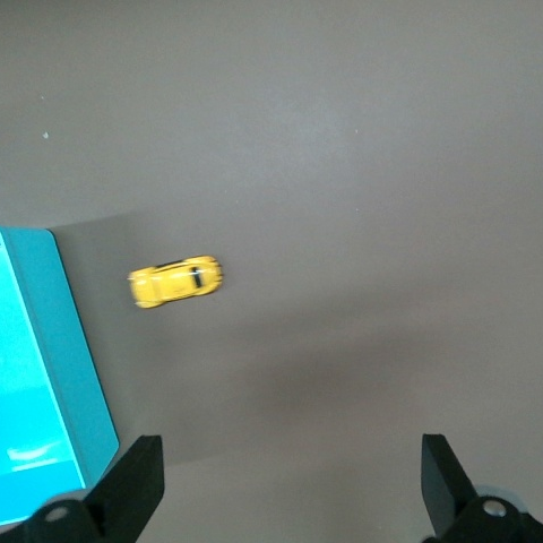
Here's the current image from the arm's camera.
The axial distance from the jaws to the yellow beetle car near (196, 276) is 0.38m.
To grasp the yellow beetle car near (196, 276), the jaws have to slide left.
